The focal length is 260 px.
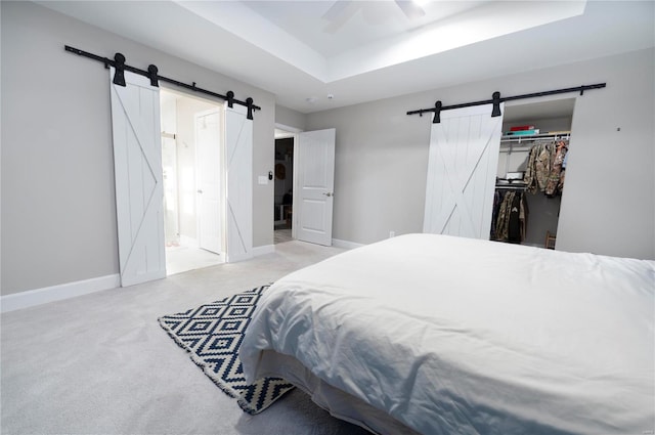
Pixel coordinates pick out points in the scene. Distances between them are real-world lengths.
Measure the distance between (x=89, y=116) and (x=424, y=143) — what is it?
12.4 ft

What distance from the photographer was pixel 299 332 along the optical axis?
1.02 m

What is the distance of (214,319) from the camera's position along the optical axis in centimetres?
202

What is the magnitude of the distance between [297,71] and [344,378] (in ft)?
10.6

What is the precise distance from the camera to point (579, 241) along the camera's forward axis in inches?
108

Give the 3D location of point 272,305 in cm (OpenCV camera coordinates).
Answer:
(-24, 38, 111)

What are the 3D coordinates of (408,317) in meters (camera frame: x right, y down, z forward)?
(0.27, 0.33, 0.86)

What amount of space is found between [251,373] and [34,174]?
2468 millimetres

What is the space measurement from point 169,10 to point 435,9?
2.32 meters

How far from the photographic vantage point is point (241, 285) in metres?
2.74

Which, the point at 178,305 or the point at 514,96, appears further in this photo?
the point at 514,96

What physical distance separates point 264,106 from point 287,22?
1.31 meters

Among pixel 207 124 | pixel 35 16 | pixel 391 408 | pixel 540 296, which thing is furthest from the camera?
pixel 207 124

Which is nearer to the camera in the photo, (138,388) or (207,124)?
(138,388)

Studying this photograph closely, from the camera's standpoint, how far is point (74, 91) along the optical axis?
2227 mm

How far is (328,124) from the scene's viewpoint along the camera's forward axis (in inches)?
183

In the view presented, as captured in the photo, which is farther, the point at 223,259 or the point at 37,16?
the point at 223,259

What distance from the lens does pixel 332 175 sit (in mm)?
4477

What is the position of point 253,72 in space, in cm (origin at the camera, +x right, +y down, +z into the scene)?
(-92, -179, 317)

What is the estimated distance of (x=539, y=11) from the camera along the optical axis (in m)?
2.13

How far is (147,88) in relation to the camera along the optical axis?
8.58ft

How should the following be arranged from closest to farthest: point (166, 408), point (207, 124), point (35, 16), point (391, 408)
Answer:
point (391, 408) → point (166, 408) → point (35, 16) → point (207, 124)

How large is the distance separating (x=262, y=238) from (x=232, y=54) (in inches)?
95.6
